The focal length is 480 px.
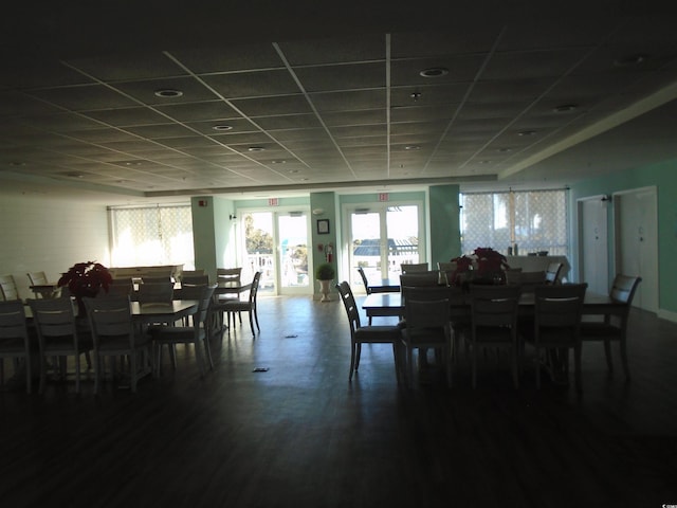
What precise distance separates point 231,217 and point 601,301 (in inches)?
382

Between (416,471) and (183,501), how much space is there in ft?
4.47

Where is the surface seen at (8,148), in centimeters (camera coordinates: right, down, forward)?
(-393, -126, 575)

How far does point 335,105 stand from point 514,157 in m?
4.55

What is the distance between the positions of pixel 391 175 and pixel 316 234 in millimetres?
2776

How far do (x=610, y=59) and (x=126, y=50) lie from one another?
3237mm

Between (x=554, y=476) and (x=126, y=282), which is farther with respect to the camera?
(x=126, y=282)

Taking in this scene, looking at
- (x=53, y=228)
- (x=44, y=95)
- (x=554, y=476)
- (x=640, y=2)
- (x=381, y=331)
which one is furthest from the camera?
(x=53, y=228)

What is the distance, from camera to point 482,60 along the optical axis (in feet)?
11.2

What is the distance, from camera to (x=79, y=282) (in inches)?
207

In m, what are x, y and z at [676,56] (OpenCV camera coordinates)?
(2.36, -1.38, 3.37)

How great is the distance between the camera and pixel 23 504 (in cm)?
274

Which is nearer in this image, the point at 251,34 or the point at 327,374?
the point at 251,34

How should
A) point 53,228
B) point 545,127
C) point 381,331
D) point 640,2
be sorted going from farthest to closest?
point 53,228
point 545,127
point 381,331
point 640,2

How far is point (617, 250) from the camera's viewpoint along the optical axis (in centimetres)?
920

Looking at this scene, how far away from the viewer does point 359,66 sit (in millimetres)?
3461

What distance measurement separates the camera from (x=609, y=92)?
4.26 m

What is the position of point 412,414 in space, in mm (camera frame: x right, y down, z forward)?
(590, 1286, 3867)

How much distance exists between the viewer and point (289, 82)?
148 inches

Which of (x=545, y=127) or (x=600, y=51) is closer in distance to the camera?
(x=600, y=51)

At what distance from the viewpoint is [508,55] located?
333 cm

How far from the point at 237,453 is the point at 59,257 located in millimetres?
9735

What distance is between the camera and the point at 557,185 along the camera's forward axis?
1154 centimetres
